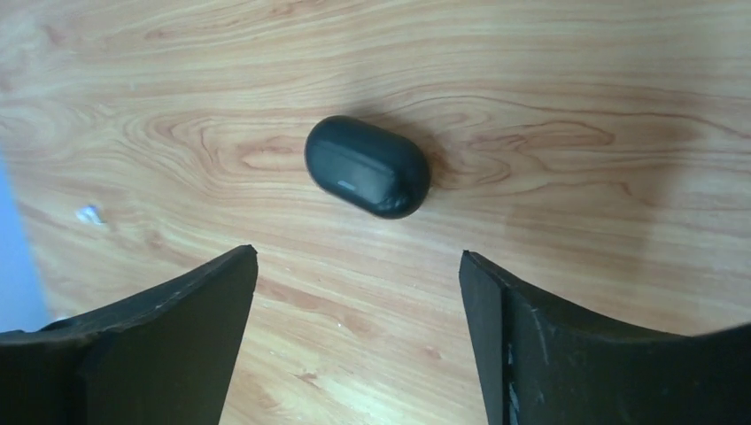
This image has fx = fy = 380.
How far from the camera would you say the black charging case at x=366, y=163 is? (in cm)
~16.9 centimetres
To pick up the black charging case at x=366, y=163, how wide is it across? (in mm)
~37 millimetres
